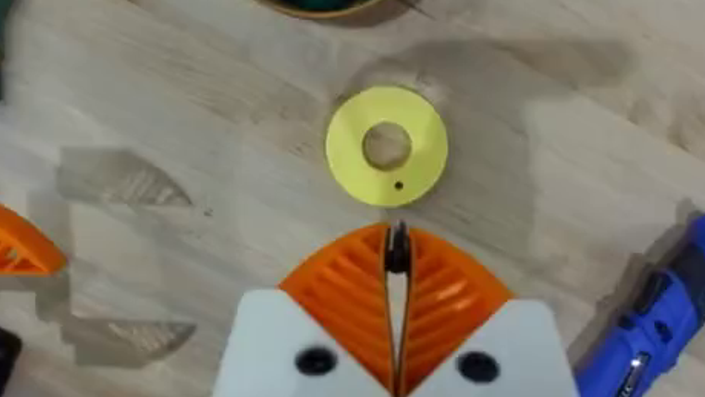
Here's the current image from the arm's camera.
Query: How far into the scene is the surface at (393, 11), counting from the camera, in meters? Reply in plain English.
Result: The depth is 0.402 metres.
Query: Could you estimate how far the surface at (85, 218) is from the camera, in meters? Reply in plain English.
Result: Roughly 0.452 metres from the viewpoint.
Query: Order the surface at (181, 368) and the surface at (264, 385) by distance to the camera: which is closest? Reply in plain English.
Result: I'd say the surface at (264, 385).
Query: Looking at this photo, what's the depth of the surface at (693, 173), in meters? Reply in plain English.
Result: About 0.411 metres.
